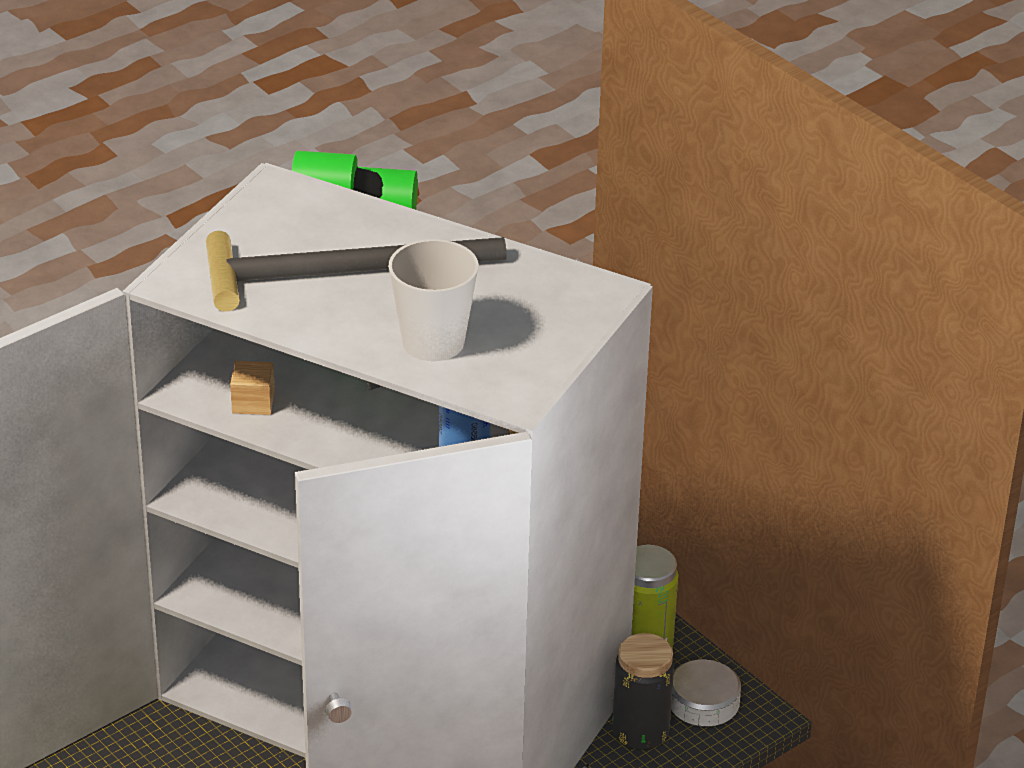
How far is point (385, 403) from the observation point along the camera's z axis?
3.05m

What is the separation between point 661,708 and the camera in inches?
127.31

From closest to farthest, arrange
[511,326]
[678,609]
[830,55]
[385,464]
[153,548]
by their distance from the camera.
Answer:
[385,464] < [511,326] < [153,548] < [678,609] < [830,55]

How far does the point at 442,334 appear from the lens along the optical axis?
284.8 centimetres

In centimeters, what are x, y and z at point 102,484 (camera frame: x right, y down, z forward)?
(-44.7, 11.0, 307.8)

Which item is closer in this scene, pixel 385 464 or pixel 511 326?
pixel 385 464

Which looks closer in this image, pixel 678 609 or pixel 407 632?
pixel 407 632

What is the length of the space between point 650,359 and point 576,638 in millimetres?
783

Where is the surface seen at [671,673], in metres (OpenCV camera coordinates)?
(0.182, 0.330, 3.215)

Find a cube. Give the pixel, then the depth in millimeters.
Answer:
(252, 387), 3010 millimeters

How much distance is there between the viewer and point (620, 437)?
3.04 metres

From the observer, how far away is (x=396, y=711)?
2.95 metres

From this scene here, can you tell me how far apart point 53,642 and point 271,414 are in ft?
1.25

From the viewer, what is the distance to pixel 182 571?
326.8cm

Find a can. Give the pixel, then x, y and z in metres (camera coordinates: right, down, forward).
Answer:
[705,693], at (0.226, 0.362, 3.297)

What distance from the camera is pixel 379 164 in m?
5.41

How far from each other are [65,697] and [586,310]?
77.6 cm

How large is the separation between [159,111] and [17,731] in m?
2.54

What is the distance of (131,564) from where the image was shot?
317.3 cm
